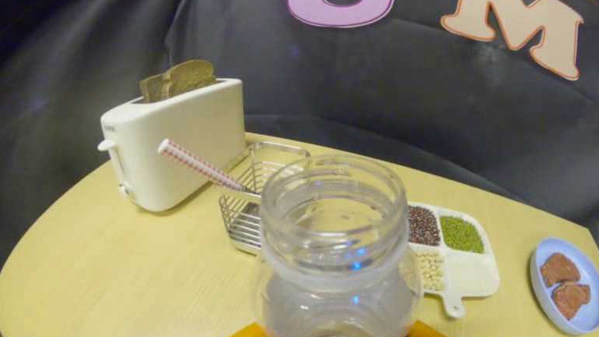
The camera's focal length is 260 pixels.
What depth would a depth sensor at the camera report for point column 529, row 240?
about 10.7 inches
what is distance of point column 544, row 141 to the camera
about 15.0 inches
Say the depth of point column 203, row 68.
about 15.1 inches
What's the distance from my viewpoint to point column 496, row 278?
about 8.0 inches
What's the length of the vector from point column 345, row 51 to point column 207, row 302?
about 24.2 inches
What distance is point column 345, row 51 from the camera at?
about 21.7 inches
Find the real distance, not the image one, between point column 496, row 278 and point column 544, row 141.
about 17.3 inches
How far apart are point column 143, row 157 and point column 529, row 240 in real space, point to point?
about 23.2 inches
